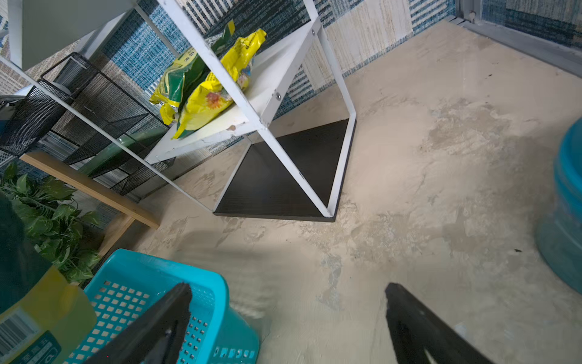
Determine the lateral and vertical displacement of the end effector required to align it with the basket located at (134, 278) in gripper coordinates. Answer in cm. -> You'd move 25.7cm left and 19.9cm down.
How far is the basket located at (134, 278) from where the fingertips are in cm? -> Estimated at 36.7cm.
